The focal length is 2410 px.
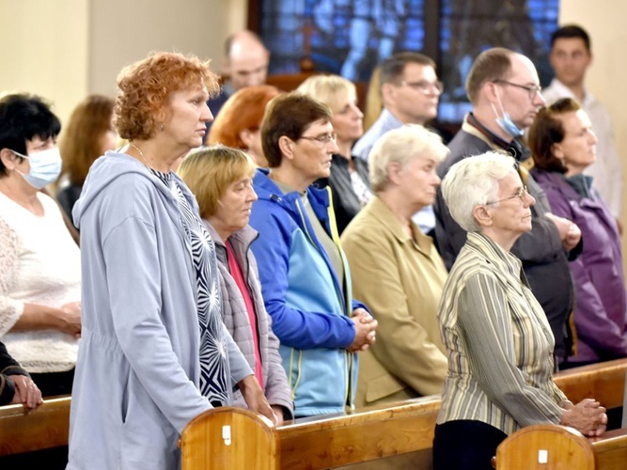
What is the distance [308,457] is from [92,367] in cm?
122

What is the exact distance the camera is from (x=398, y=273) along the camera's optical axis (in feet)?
27.2

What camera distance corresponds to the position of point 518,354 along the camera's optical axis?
6168 mm

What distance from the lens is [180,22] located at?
53.5 ft

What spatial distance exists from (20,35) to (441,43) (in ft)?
10.7

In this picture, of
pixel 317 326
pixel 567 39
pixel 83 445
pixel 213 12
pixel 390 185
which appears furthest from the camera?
pixel 213 12

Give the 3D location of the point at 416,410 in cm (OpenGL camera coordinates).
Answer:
(32, -54, -741)

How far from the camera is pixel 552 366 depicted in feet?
21.0

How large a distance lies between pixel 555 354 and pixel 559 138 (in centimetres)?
155

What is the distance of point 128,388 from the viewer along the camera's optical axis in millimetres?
5531

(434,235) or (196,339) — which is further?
(434,235)

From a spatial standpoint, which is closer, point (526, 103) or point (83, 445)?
point (83, 445)

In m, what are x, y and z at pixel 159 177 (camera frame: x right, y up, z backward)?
(-0.37, 0.14, -5.73)

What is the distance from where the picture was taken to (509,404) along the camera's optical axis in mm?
6043

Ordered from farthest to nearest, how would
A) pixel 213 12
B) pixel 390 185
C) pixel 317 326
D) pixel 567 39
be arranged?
1. pixel 213 12
2. pixel 567 39
3. pixel 390 185
4. pixel 317 326

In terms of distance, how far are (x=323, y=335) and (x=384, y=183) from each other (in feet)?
4.74

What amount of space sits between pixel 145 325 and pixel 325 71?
1179cm

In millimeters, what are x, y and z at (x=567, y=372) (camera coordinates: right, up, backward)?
(933, -506, -8860)

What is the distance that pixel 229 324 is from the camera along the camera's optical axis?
6598 mm

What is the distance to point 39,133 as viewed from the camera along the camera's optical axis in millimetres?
8203

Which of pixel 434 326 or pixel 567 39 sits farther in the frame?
pixel 567 39

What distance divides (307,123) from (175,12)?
8.61 metres

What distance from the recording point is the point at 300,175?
7703mm
